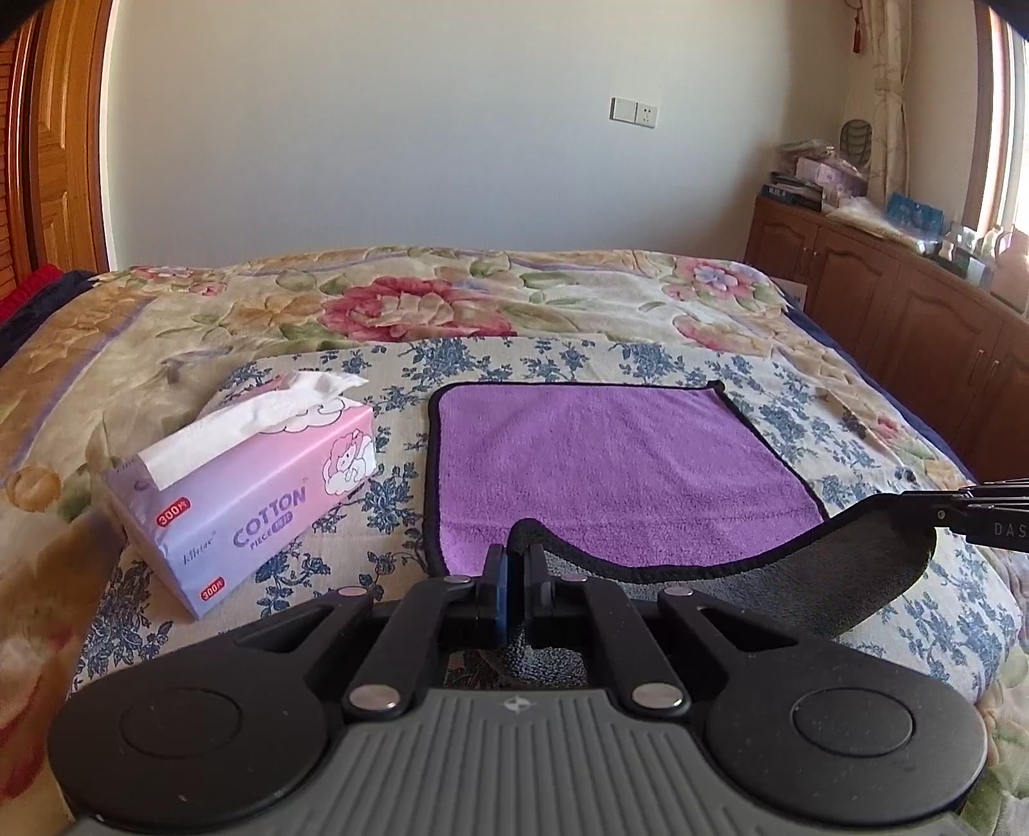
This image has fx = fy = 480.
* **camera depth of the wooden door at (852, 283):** 1189 millimetres
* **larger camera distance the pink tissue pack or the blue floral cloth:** The blue floral cloth
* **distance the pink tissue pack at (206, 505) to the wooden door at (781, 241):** 1910 millimetres
